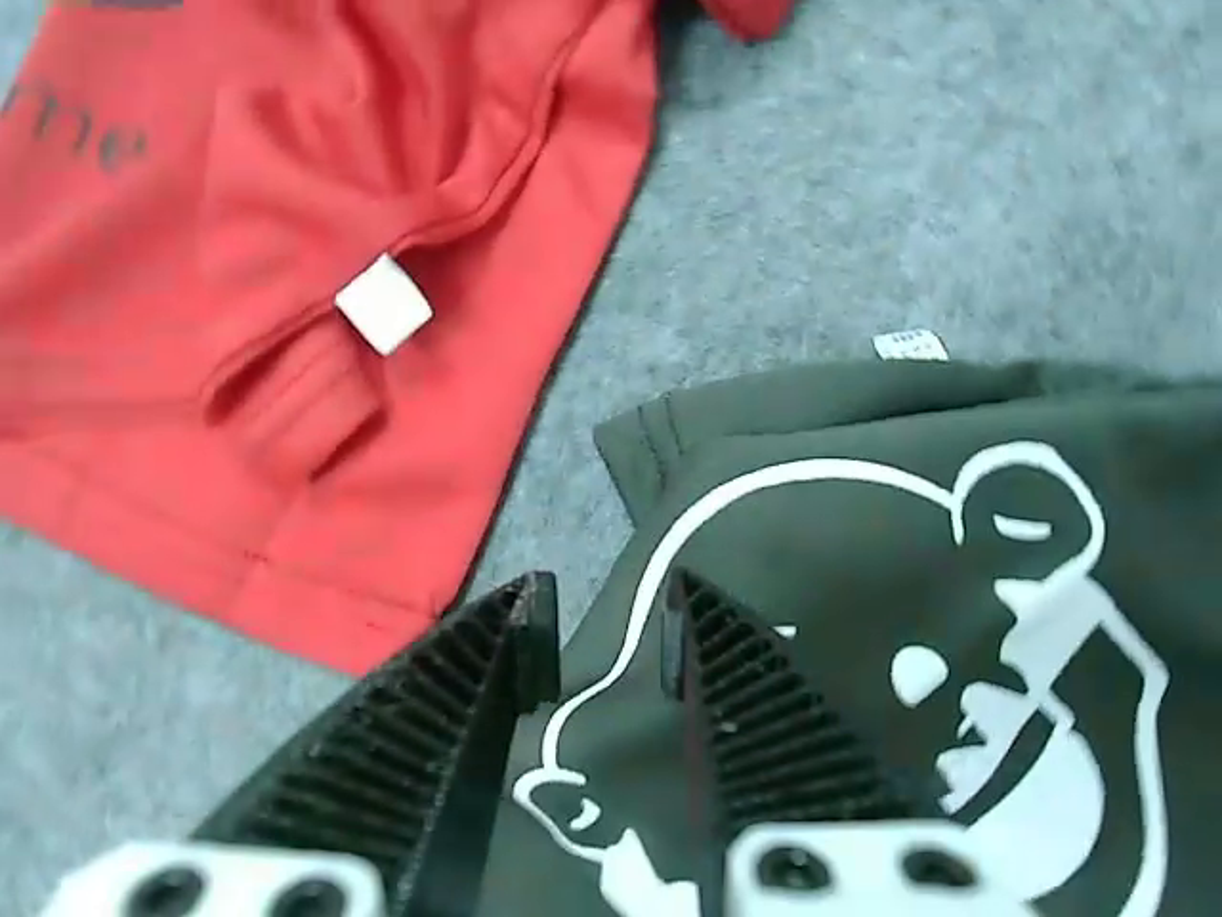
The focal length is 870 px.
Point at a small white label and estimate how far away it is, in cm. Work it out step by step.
Location: (384, 304)
Opposite edges: (358, 275), (411, 335)
Span in pixels = √((411 − 358)² + (335 − 275)²) = 80 px
True span ≈ 1.7 cm
Depth = focal length × true span ÷ span in pixels = 870 × 1.7 ÷ 80 = 18.5 cm
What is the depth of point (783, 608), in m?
0.163
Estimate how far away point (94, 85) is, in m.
0.207
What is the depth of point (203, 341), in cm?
18.5
